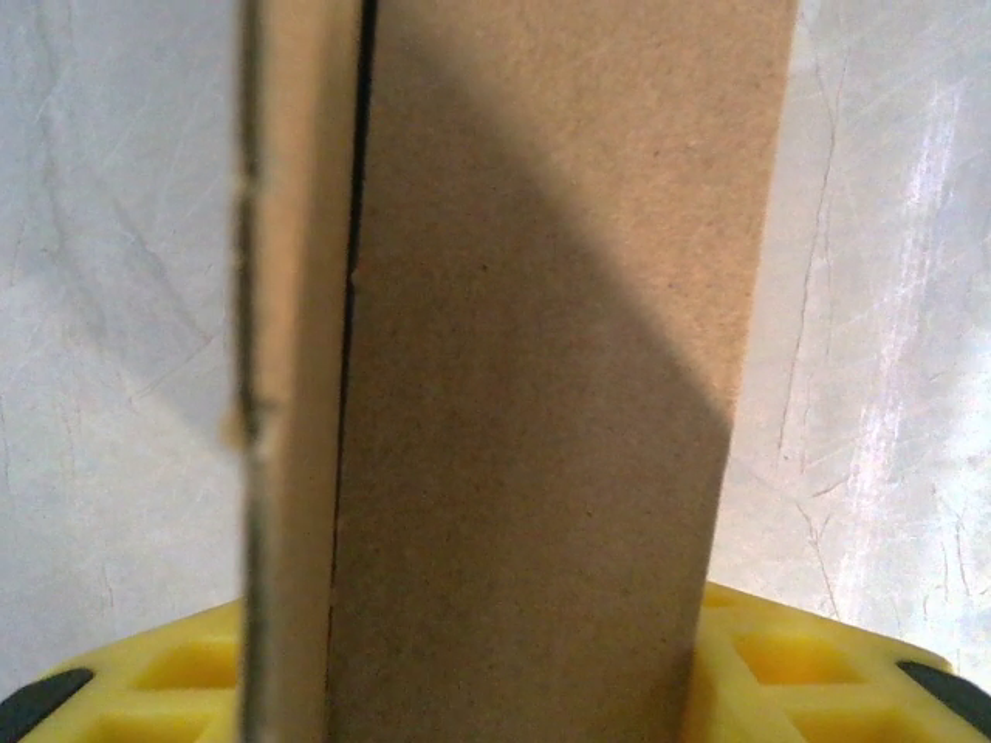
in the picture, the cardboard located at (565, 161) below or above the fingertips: above
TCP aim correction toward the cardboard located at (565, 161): 0.7 centimetres right / 6.5 centimetres up
